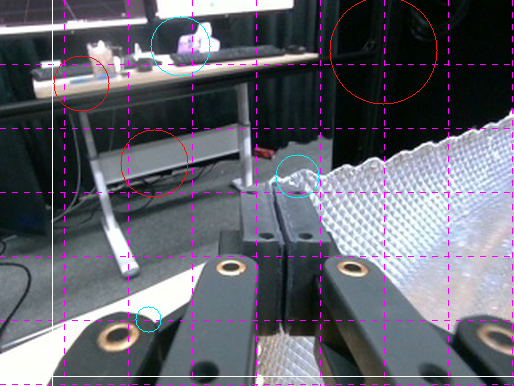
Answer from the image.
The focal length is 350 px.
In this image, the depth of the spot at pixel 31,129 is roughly 5ft.
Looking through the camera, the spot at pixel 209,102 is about 7ft away.
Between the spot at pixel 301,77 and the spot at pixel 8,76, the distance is 6ft.
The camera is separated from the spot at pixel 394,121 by 5ft.
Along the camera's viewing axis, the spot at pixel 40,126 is 5ft out.
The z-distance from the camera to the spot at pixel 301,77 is 8ft.
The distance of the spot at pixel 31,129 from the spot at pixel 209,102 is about 3ft.
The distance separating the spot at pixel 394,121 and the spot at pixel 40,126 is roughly 5ft.
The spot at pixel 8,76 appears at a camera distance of 5ft.
